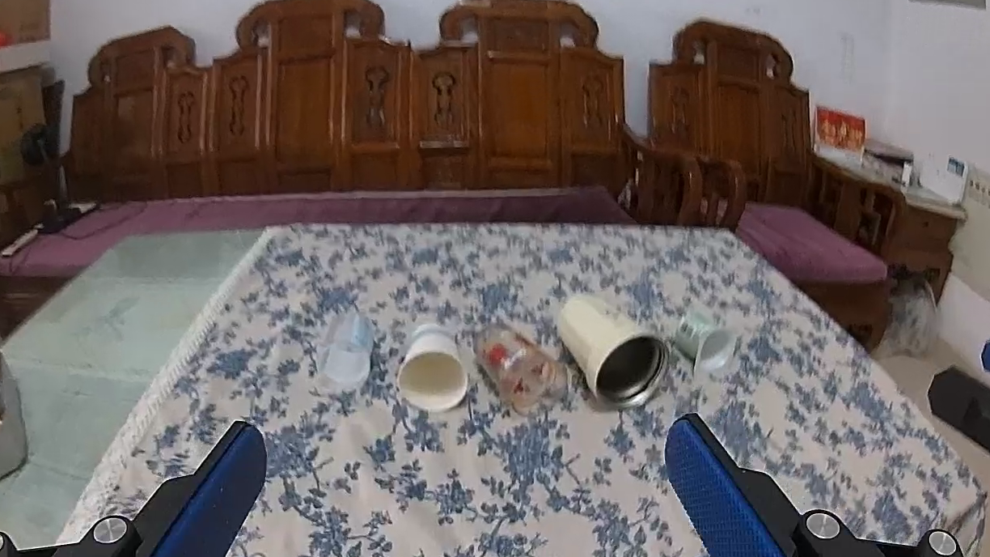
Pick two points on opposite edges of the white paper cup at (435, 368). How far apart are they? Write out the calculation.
Actual size ≈ 6.7 cm
Edge pixels: (404, 358), (468, 380)
Size in pixels = √((468 - 404)² + (380 - 358)²) = 68 px
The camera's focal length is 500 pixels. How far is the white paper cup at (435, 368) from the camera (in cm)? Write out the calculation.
Distance = focal length · actual size / size in pixels = 500 · 6.7 / 68 = 49.3 cm
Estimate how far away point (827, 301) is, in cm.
111.6
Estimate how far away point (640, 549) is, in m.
0.344
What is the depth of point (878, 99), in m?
1.492
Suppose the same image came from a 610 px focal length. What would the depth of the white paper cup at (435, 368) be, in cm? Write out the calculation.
Distance = focal length · actual size / size in pixels = 610 · 6.7 / 68 = 60.1 cm
